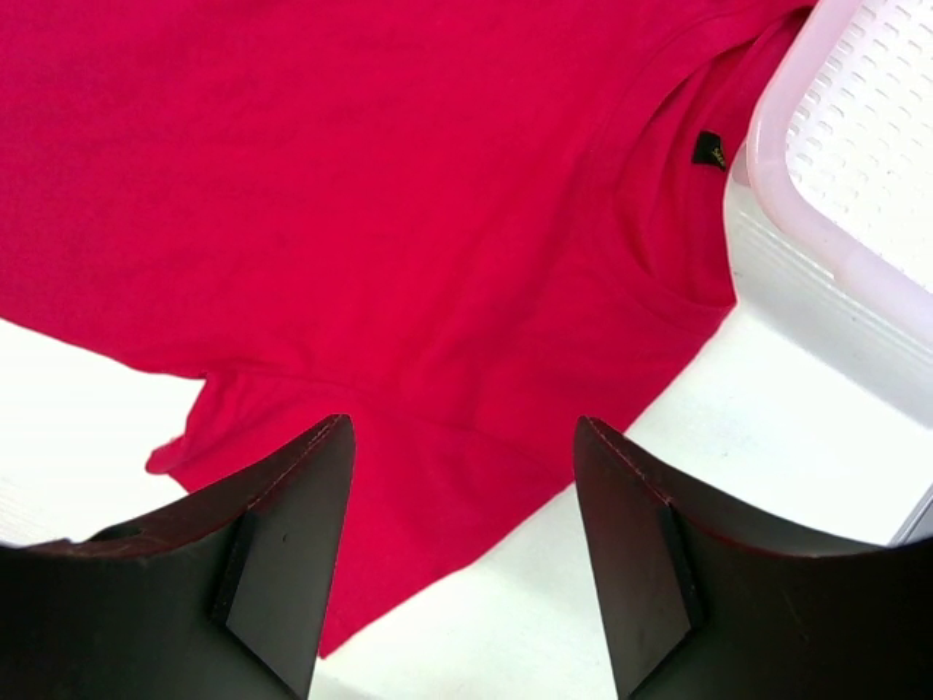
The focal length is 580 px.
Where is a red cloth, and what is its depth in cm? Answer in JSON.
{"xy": [429, 219], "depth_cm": 30.2}
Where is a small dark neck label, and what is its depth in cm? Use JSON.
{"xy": [707, 152], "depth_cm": 29.1}
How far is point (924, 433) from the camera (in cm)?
33.0
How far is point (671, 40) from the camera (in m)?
0.285
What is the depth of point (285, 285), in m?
0.304
